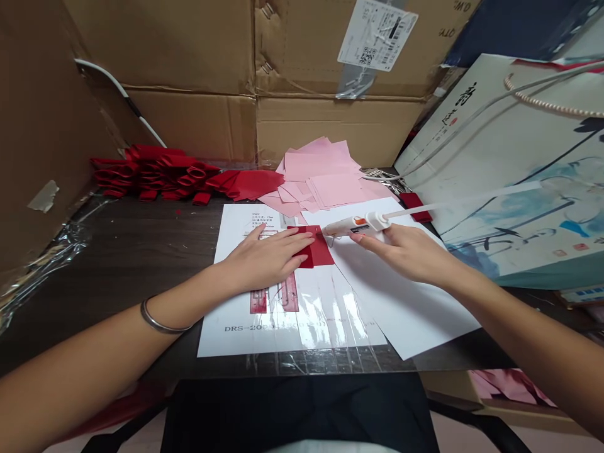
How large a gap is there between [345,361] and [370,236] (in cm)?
18.8

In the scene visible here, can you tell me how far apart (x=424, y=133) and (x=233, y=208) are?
46.0 cm

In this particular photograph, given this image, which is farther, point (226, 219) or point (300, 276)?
point (226, 219)

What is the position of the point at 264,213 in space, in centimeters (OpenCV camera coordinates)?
(-7.1, -3.2, 36.9)

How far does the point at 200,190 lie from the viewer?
35.5cm

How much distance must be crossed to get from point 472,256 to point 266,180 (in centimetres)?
37.5

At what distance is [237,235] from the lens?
32.2 cm

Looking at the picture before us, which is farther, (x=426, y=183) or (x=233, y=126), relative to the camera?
(x=426, y=183)

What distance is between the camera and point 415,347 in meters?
0.246

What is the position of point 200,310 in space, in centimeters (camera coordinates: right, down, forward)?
(-10.6, 11.5, 19.8)

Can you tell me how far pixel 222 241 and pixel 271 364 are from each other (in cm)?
21.2

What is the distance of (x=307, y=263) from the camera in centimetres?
30.2

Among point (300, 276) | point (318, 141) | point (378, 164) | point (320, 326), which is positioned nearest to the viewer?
point (320, 326)

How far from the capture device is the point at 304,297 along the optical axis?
0.874 ft

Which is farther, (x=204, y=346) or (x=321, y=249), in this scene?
(x=321, y=249)

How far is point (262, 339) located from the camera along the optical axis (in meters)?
0.222

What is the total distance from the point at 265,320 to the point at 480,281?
231 millimetres

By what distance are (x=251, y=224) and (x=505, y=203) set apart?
360 millimetres

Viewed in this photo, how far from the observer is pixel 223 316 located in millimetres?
232

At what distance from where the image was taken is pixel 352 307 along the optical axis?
0.876 feet

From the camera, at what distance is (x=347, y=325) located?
0.252 metres

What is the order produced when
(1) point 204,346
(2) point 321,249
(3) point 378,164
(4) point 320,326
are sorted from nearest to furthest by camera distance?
(1) point 204,346
(4) point 320,326
(2) point 321,249
(3) point 378,164

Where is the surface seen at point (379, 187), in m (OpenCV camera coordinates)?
(0.165, -0.111, 0.455)
